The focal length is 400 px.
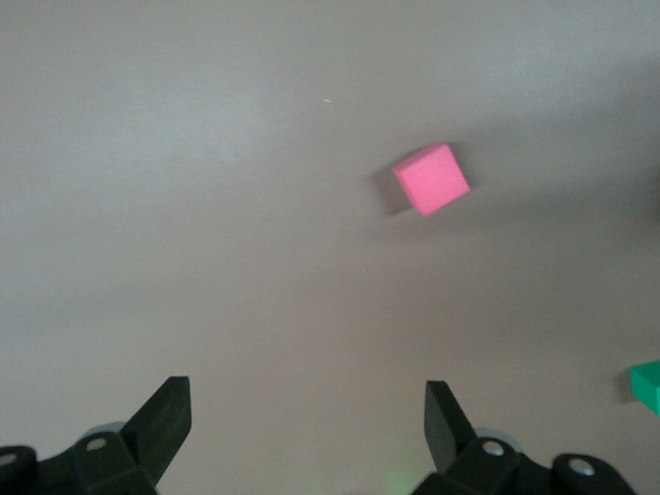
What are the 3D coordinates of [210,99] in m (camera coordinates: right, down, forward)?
(-0.148, -0.184, 0.481)

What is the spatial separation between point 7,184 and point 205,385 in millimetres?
375

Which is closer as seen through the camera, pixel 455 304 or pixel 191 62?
pixel 191 62

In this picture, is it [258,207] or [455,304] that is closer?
[258,207]

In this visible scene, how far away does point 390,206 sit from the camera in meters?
0.517

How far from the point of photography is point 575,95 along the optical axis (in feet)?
1.569

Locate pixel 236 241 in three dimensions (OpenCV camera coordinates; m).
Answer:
(-0.128, -0.013, 0.531)

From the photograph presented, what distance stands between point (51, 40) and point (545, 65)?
580mm

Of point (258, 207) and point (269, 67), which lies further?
point (258, 207)

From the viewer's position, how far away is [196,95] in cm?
47.9

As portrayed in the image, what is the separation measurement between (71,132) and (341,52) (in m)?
0.346

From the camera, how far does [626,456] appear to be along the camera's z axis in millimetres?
628

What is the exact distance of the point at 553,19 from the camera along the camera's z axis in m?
0.455

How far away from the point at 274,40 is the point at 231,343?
0.402 m

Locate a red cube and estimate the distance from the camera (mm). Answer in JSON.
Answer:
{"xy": [432, 178], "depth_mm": 448}

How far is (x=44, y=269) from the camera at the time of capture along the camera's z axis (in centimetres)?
54.2

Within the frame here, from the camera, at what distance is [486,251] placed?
0.533m

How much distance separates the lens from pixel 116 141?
1.622 ft
